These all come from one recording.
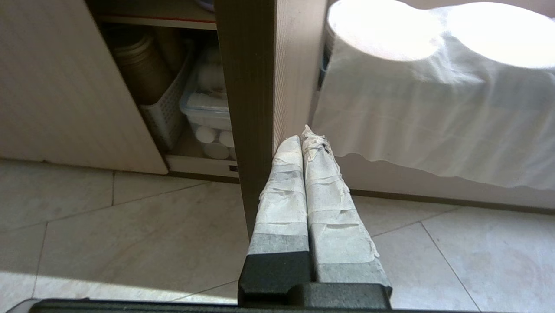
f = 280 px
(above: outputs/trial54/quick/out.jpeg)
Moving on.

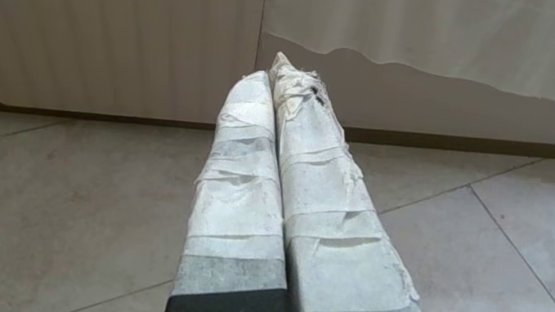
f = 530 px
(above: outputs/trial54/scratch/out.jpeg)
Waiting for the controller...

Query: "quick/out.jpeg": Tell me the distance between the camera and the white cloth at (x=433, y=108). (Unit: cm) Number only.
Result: 59.9
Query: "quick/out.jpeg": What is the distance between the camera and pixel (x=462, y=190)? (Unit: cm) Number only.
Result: 84.3
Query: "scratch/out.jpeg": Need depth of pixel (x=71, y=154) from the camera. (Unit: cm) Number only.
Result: 86.1
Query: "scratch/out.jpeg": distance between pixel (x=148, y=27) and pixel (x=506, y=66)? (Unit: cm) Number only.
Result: 51.0
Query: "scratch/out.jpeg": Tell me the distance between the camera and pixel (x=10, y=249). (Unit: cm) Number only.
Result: 75.1
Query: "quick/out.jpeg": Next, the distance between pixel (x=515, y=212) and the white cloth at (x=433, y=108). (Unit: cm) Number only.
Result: 62.2
